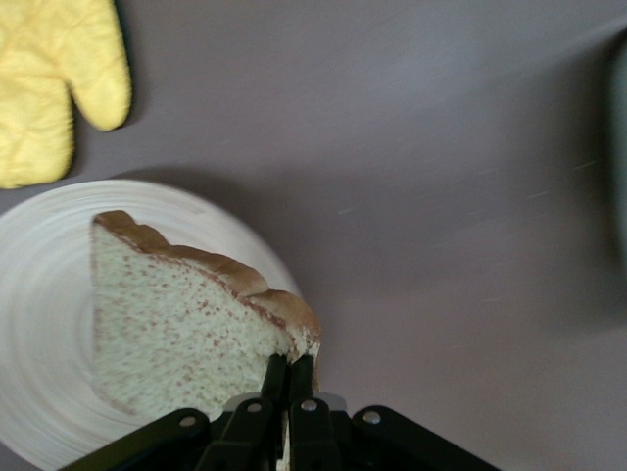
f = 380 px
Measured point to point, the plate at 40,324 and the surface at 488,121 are 41.8 cm apart.
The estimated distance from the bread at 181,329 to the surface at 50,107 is 23.2 cm.
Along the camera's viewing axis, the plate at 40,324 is 32.0 cm out.
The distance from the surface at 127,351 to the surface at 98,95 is 20.7 cm.
